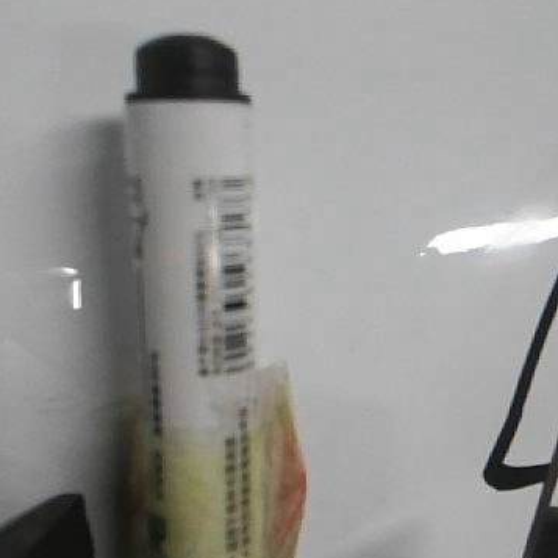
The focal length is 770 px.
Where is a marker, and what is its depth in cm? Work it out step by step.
Location: (194, 307)
Edge pixels: (146, 391), (260, 386)
Apparent size = sqrt((260 - 146)**2 + (391 - 386)**2) = 114 px
Physical size ~ 1.5 cm
Depth = focal length * physical size / apparent size = 770 * 1.5 / 114 = 10.1 cm
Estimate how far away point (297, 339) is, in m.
0.119
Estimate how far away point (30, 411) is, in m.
0.104
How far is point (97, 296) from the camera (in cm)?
10.5
